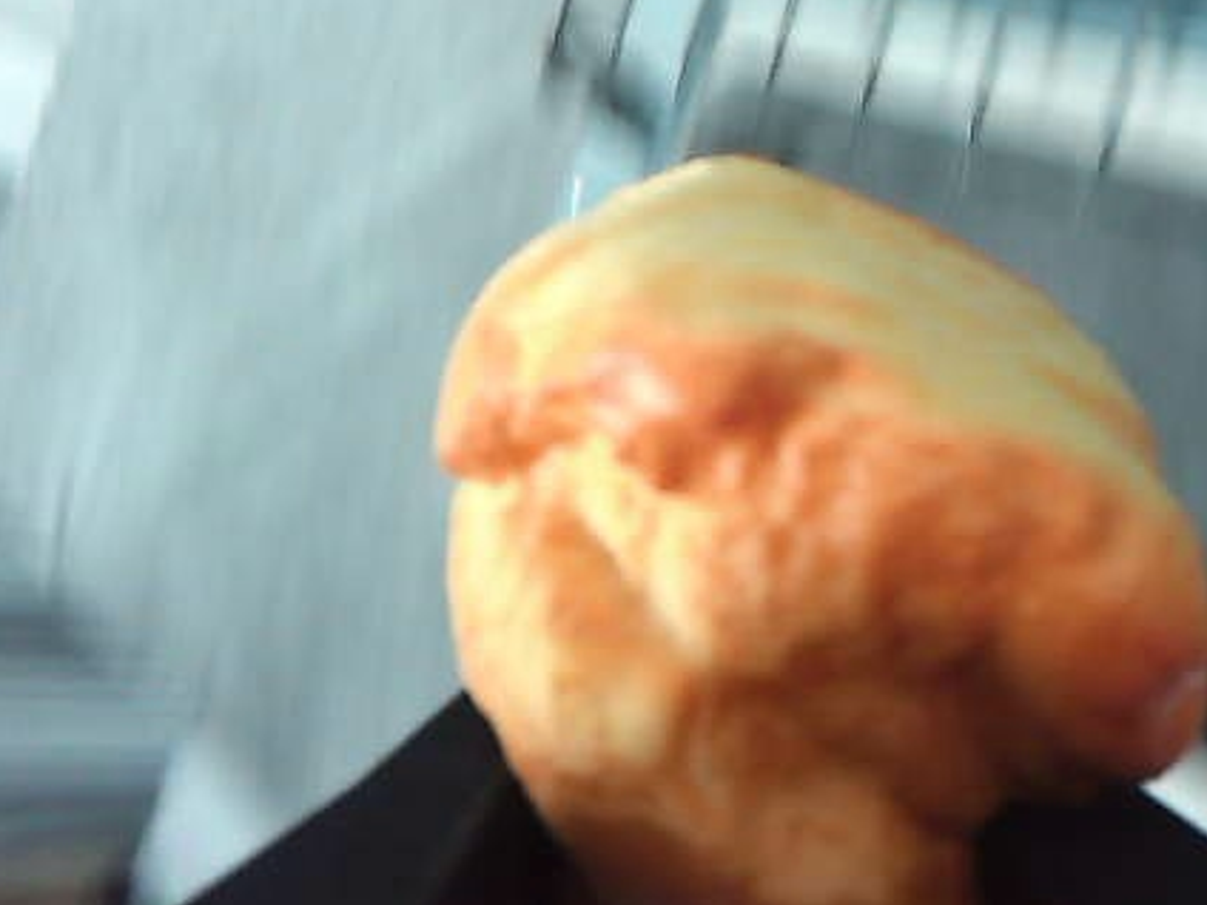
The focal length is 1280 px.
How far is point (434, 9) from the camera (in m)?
0.451
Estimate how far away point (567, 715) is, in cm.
7.3
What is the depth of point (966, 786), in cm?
7.5
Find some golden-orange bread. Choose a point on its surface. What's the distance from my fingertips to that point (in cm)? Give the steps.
Where the fingertips would meet: pixel (744, 634), depth ≈ 12.3 cm
Golden-orange bread: pixel (829, 570), depth ≈ 6.9 cm
Ahead = object depth - fingertip depth = 6.9 - 12.3 = -5.4 cm
Right of the fingertips ≈ 0.4 cm
Down from the fingertips ≈ -1.6 cm
Straight-line distance = √(ahead² + right² + down²) = √((-5.4)² + 0.4² + (-1.6)²) = 5.6 cm
